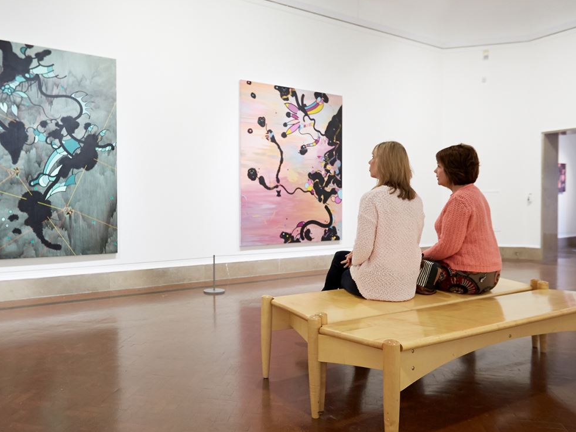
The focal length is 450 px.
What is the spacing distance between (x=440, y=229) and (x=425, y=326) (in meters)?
1.11

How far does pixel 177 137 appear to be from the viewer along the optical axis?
19.9ft

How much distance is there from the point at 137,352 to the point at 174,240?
2879mm

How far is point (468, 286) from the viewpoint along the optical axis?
3.13 m

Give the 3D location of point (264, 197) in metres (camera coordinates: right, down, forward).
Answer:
(-0.38, -0.28, 6.86)

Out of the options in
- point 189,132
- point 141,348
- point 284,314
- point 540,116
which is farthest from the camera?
point 540,116

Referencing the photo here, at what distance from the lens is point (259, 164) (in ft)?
22.3

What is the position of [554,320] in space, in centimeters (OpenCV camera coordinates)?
(145, 57, 266)

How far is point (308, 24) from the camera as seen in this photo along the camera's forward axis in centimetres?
745

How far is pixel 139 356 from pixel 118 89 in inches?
145

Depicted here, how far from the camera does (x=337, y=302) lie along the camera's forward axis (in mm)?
2708

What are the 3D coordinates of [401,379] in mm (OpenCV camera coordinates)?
(457, 671, 1917)

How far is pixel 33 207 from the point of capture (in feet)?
16.1

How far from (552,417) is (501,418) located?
26 centimetres

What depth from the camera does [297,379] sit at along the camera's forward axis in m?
2.85

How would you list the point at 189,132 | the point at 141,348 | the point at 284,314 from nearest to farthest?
the point at 284,314 → the point at 141,348 → the point at 189,132

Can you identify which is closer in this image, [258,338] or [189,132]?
[258,338]

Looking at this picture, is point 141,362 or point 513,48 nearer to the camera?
point 141,362

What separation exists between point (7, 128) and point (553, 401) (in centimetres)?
541

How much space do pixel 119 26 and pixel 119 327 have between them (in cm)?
381

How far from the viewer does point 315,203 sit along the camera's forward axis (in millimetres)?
7468

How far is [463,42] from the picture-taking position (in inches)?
377

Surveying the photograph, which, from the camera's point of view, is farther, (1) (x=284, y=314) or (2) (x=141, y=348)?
(2) (x=141, y=348)
